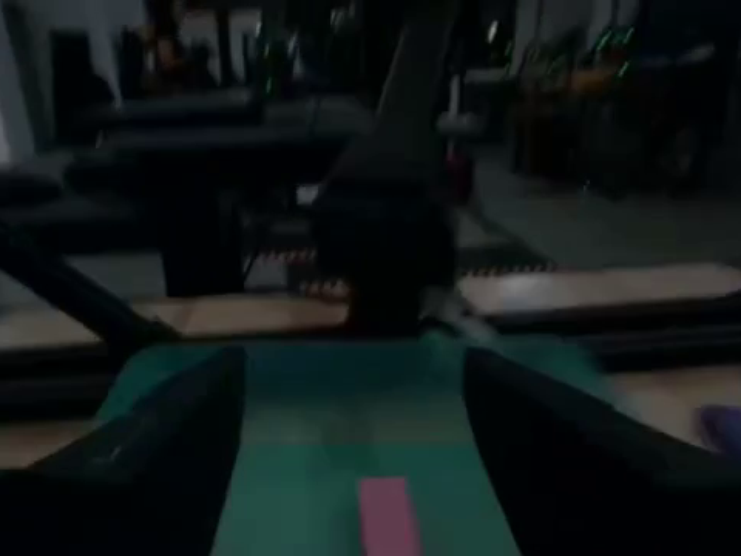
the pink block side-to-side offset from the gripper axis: 28 mm right
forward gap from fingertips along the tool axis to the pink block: 89 mm
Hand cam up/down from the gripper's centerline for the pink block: down
